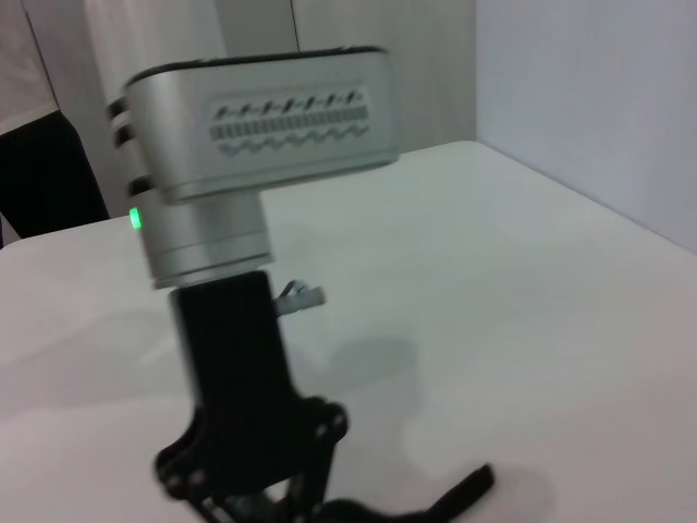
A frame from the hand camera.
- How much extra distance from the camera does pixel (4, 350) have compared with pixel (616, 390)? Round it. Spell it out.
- four inches
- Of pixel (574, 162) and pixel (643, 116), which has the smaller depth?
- pixel (643, 116)
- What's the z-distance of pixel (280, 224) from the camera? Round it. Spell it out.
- twenty-seven inches
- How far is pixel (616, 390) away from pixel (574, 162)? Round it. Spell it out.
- thirteen inches
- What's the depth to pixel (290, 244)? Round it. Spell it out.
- twenty-six inches
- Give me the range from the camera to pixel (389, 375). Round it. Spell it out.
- eighteen inches
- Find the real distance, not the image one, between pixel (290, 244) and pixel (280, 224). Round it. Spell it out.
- two inches
